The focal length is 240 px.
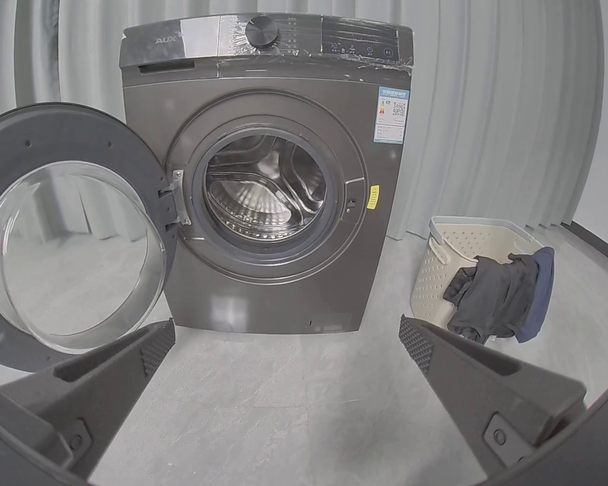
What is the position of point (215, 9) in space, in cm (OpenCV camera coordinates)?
(-33.2, -89.2, 62.7)

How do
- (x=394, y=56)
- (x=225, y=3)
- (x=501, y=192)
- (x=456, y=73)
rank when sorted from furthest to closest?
(x=501, y=192)
(x=456, y=73)
(x=225, y=3)
(x=394, y=56)

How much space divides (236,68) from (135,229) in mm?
1066

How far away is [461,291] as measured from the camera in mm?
565

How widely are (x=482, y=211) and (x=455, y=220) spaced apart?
734 millimetres

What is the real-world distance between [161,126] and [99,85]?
748 millimetres

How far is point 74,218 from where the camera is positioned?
3.225ft

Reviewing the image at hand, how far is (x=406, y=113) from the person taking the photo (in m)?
0.420

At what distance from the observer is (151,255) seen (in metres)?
0.395

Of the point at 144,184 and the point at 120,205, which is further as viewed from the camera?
the point at 120,205

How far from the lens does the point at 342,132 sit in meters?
0.438

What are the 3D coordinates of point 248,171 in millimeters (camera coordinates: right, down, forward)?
(-175, -222, 727)

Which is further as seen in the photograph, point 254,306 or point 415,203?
point 415,203

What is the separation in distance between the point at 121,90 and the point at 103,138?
32.40 inches

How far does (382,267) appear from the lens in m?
1.091

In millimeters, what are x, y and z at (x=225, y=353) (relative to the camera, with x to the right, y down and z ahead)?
(-225, 335, 680)

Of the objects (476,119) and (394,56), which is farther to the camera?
(476,119)

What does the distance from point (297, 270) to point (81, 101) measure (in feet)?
3.888

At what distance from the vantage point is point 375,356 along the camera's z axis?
711mm

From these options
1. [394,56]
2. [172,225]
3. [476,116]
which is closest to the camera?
[394,56]

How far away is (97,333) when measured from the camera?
33.4cm

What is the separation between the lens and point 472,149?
1.052 meters

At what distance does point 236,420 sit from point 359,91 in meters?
0.778
